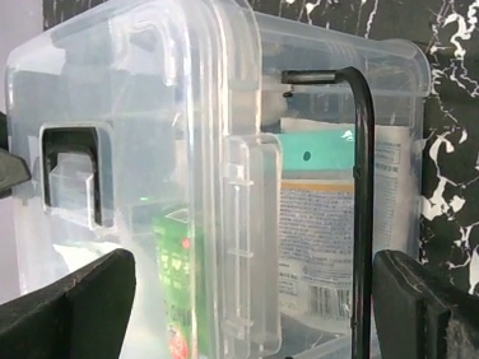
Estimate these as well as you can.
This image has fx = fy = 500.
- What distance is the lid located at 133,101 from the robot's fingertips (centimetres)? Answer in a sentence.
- The straight-line distance between the gripper tips and the lid located at 133,101 is 7.5 centimetres.
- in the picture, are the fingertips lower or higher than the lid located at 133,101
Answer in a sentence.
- In the picture, the fingertips appear lower than the lid located at 133,101.
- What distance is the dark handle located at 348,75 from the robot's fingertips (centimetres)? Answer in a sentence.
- The straight-line distance between the gripper tips and the dark handle located at 348,75 is 6.3 centimetres.
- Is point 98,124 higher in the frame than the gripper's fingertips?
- Yes.
